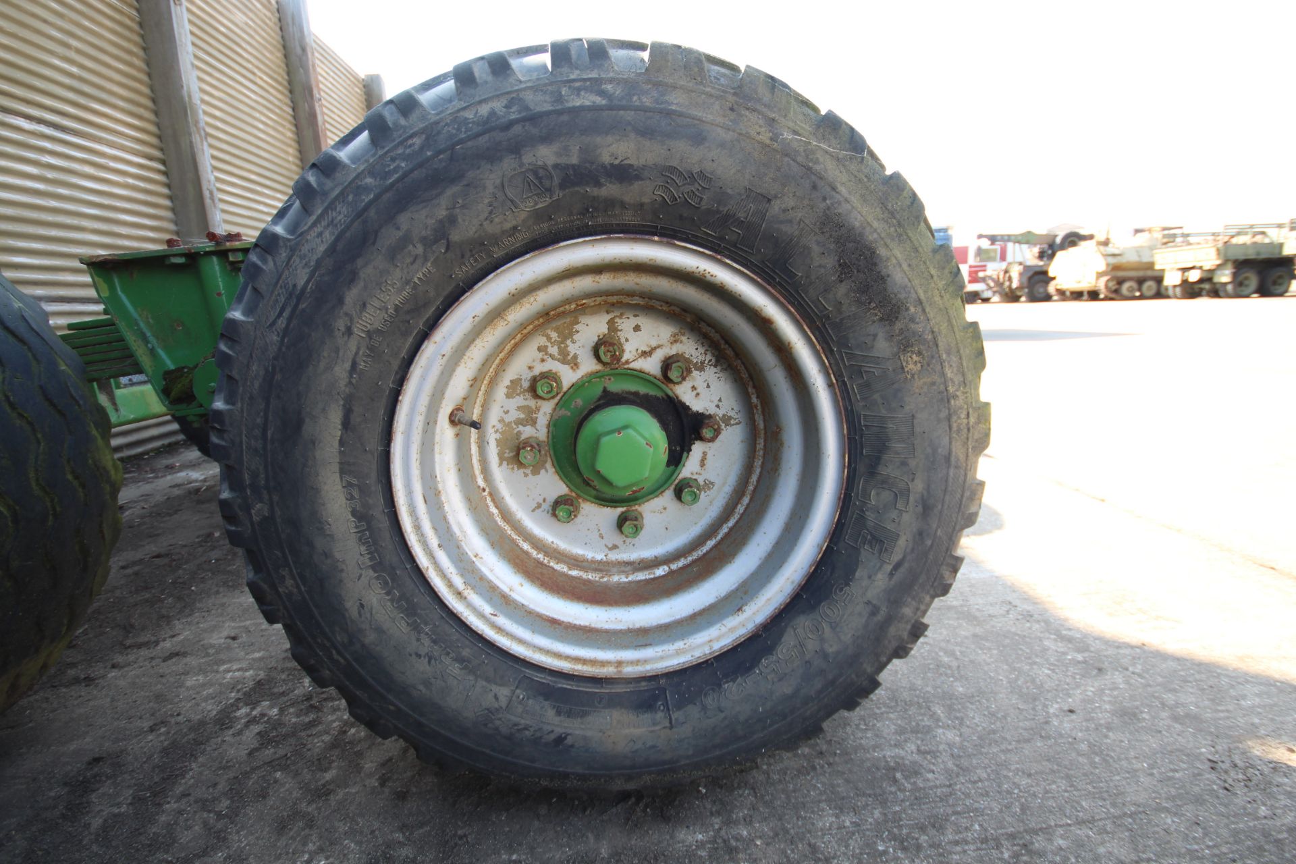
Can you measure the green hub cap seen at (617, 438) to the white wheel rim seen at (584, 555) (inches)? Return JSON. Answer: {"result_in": 9}
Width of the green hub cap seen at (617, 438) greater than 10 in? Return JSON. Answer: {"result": false}
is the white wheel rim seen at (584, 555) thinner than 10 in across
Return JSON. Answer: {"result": false}
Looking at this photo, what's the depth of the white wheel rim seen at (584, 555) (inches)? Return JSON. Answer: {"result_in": 49}
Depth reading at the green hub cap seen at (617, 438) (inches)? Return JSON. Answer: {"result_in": 44}
